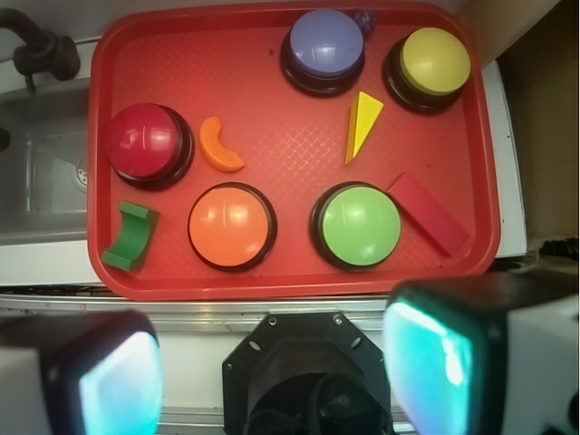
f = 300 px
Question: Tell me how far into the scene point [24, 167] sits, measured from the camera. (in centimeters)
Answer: 31.1

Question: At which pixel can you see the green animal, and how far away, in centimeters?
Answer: Green animal not visible.

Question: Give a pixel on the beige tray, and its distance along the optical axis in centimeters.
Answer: Not in this picture.

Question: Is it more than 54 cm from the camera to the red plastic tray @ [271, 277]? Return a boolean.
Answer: False

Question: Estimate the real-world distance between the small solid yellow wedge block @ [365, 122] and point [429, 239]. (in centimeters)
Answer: 13.4

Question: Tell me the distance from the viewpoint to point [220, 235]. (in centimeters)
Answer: 27.3

